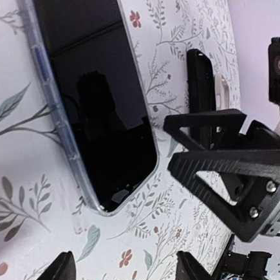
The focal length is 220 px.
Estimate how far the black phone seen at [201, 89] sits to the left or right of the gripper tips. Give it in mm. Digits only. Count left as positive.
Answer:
-92
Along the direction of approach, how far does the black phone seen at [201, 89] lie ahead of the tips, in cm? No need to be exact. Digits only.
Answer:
20
